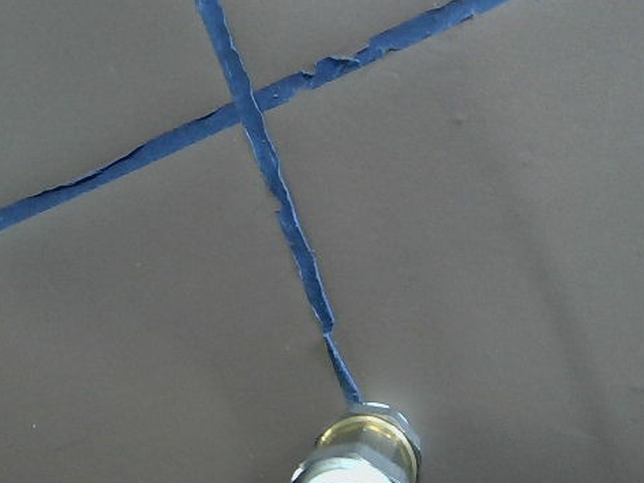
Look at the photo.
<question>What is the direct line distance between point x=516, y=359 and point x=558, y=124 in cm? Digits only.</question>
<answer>9.5</answer>
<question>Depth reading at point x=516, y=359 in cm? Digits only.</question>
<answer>25.9</answer>
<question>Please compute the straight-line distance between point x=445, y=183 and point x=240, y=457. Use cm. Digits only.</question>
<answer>15.0</answer>
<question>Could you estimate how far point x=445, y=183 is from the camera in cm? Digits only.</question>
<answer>26.2</answer>
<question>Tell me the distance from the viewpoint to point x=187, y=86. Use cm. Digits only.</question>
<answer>28.2</answer>
